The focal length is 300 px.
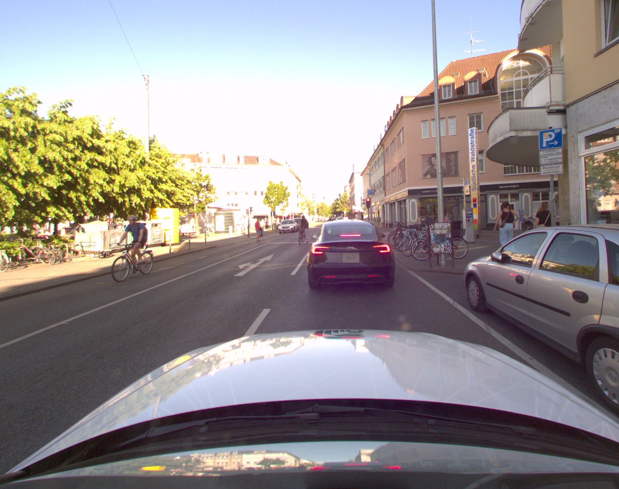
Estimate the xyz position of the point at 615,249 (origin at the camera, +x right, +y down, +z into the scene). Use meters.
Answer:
(2.50, 0.04, 2.25)

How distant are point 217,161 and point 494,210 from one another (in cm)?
7182

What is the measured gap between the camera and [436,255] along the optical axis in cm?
869

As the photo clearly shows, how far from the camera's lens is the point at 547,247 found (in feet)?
9.88

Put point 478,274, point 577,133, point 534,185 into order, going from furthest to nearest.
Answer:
1. point 534,185
2. point 577,133
3. point 478,274

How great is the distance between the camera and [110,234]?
50.6 feet

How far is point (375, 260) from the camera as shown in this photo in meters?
5.83

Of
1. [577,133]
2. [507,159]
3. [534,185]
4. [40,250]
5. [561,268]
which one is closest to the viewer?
[561,268]

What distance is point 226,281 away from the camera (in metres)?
7.94

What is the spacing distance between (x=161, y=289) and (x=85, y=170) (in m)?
11.1

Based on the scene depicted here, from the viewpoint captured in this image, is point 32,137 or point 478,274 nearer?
point 478,274

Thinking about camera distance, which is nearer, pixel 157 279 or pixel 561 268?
pixel 561 268

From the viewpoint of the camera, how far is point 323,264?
5.86m

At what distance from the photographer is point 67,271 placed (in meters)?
11.3

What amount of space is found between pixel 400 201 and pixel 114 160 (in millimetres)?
24901

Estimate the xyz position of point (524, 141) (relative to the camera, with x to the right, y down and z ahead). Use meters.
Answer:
(6.84, -3.19, 8.70)

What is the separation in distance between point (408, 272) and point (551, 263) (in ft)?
16.3

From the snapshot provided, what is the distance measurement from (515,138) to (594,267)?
25.7 ft

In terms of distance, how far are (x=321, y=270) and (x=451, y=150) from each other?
2362 centimetres

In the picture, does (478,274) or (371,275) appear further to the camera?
(371,275)

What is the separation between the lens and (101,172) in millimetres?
15620

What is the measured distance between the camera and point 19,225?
1284cm

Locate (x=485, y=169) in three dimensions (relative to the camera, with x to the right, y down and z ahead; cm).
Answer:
(1478, -611, 2341)
